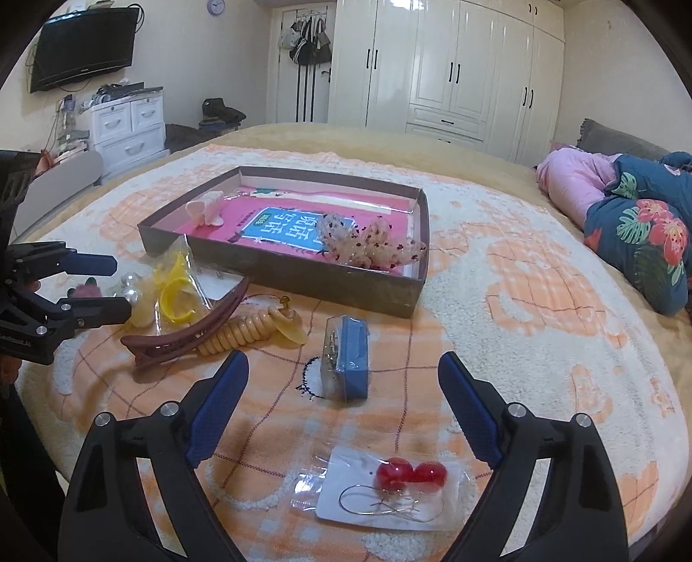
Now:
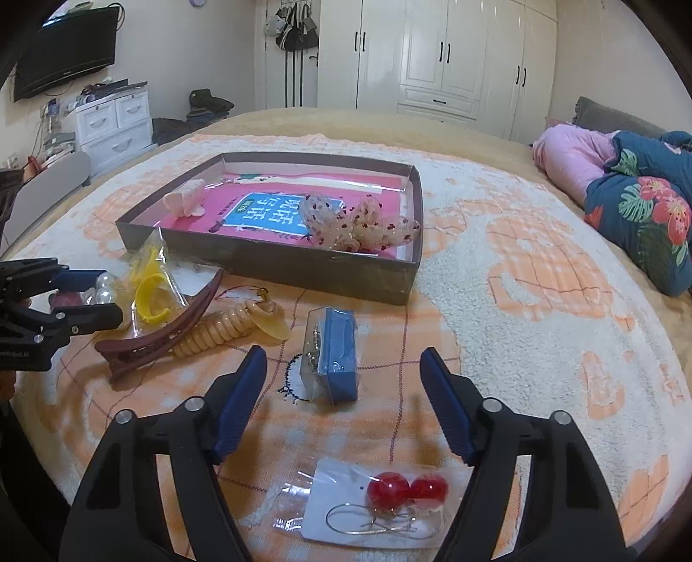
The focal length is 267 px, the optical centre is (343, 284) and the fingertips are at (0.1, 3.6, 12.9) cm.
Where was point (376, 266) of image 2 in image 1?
[385, 282]
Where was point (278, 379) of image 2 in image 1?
[296, 378]
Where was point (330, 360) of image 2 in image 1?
[347, 360]
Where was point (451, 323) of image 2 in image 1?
[451, 335]
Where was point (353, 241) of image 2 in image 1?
[365, 258]
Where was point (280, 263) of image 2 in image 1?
[298, 275]
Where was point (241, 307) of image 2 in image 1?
[264, 313]
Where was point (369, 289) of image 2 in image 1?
[378, 302]
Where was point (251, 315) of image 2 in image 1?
[273, 320]
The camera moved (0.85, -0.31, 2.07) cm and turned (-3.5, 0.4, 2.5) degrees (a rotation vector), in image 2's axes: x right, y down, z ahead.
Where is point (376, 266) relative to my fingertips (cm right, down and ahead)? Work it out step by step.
Match in image 1: (385, 282)
Lens distortion: small
Corrected for the turn = (385, 282) rotated by (3.5, -0.4, -2.5) degrees = (383, 264)
Parallax in x = 383 − 376 = 7 px, too small to triangulate
Estimated depth ≈ 16.9 cm
Right of the camera = (x − centre x) × depth / focal length = (376 − 343) × 16.9 / 267 = 2.1 cm
Down from the camera = (y − centre y) × depth / focal length = (266 − 284) × 16.9 / 267 = -1.1 cm
From the fingertips = (right, down, depth) − fingertips = (2.1, -1.1, 16.9) − (0.1, 3.6, 12.9) = (2.0, -4.7, 4.0) cm
Between the fingers? no
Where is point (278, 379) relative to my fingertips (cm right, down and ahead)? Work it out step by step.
Match in image 1: (296, 378)
Lens distortion: too large to triangulate
Estimated depth ≈ 13.8 cm
Right of the camera ≈ -3.6 cm
Down from the camera ≈ 5.3 cm
From the fingertips = (right, down, depth) − fingertips = (-3.6, 5.3, 13.8) − (0.1, 3.6, 12.9) = (-3.7, 1.7, 0.9) cm
Between the fingers? no
